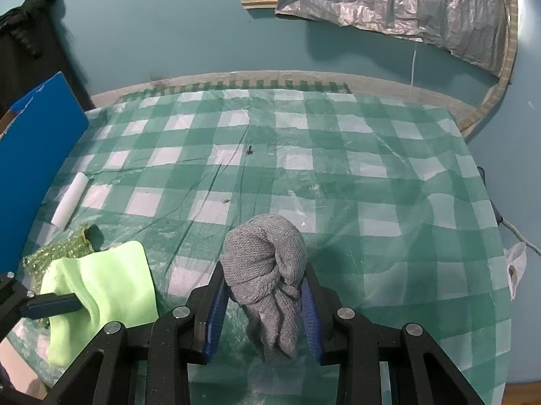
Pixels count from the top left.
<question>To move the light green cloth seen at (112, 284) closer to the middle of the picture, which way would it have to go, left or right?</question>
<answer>right</answer>
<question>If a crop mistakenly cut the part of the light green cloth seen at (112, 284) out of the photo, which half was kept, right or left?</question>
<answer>right</answer>
